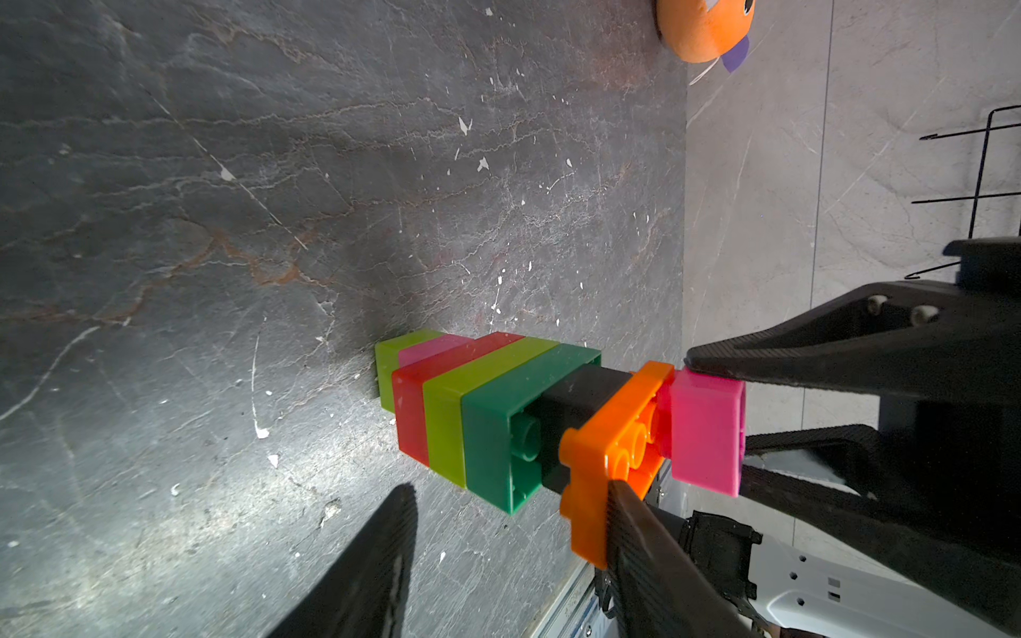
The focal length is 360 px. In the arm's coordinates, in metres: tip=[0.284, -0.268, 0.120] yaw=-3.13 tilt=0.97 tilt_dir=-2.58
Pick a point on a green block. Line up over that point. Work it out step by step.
Green block: at (498, 413)
Going straight down, the gripper lands at: (326, 419)
Gap right in the picture ≈ 0.005 m
Gap up in the picture ≈ 0.021 m
Picture right, in the arm's axes = (cos(yaw), sin(yaw)) = (cos(-3.13), sin(-3.13)) = (-1.000, -0.012)
Picture up, in the arm's axes = (-sin(yaw), cos(yaw)) = (0.012, -1.000)
Move = gap right * picture right + gap up * picture up = 0.005 * (-1.000, -0.012) + 0.021 * (0.012, -1.000) = (-0.005, -0.021) m
New position = tip + move = (0.284, -0.268) + (-0.005, -0.021) = (0.279, -0.289) m
Length of the move = sqrt((-0.005)^2 + (-0.021)^2) = 0.022 m
Lined up to begin with (within 0.02 m)? 0.022 >= 0.02, so no
